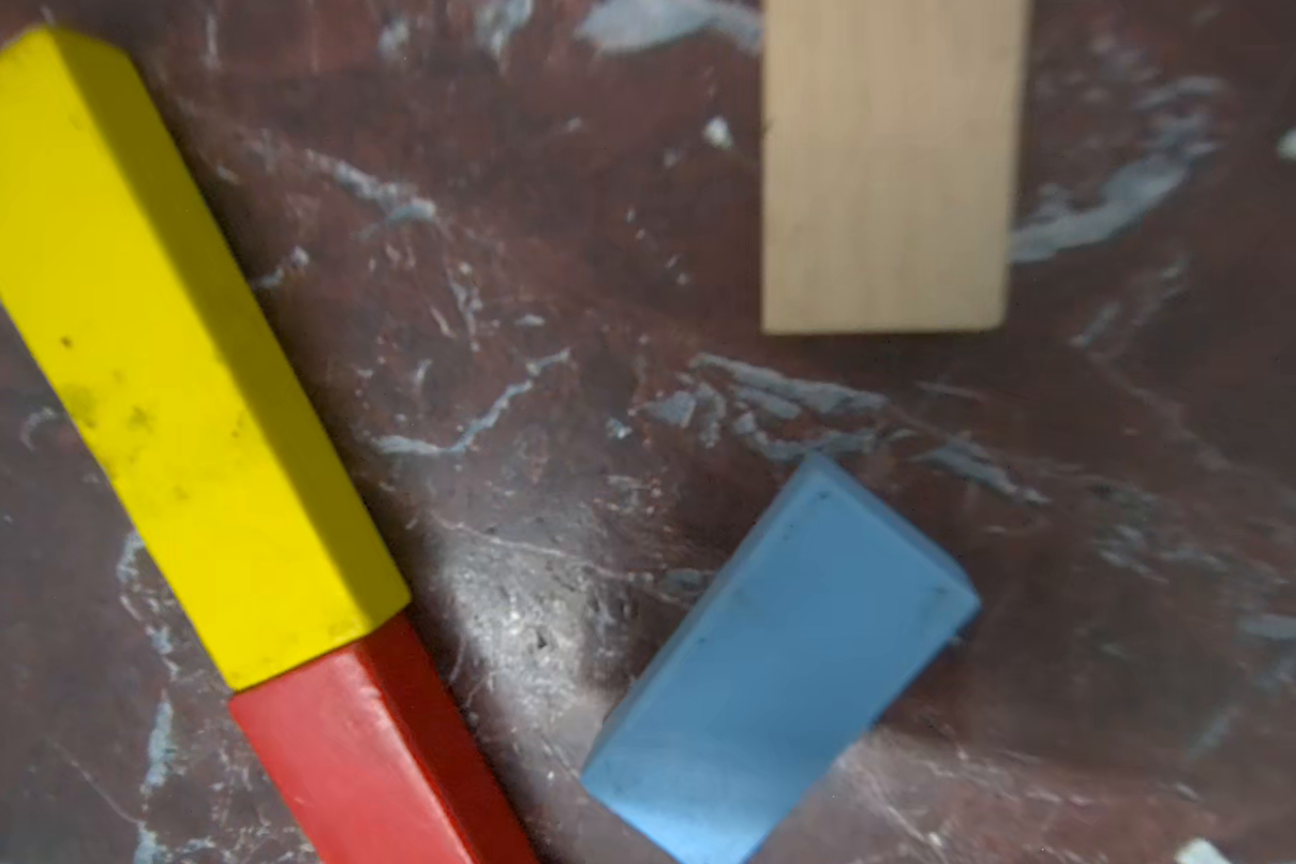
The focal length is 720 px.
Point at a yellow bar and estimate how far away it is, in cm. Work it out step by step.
Pixel: (49, 157)
Edges: (65, 407), (254, 300)
Apparent span = √((254 - 65)² + (407 - 300)²) = 217 px
True span ≈ 3.2 cm
Depth = focal length · true span / apparent span = 720 · 3.2 / 217 = 10.6 cm
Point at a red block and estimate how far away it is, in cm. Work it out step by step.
Pixel: (357, 728)
Edges: (321, 860), (489, 769)
Apparent span = √((489 - 321)² + (860 - 769)²) = 191 px
True span ≈ 3.2 cm
Depth = focal length · true span / apparent span = 720 · 3.2 / 191 = 12.1 cm
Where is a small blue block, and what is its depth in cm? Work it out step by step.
Pixel: (836, 604)
Edges: (647, 835), (903, 520)
Apparent span = √((903 - 647)² + (835 - 520)²) = 406 px
True span ≈ 6.2 cm
Depth = focal length · true span / apparent span = 720 · 6.2 / 406 = 11.0 cm
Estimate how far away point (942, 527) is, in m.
0.112
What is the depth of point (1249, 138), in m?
0.093
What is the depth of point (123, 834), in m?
0.155
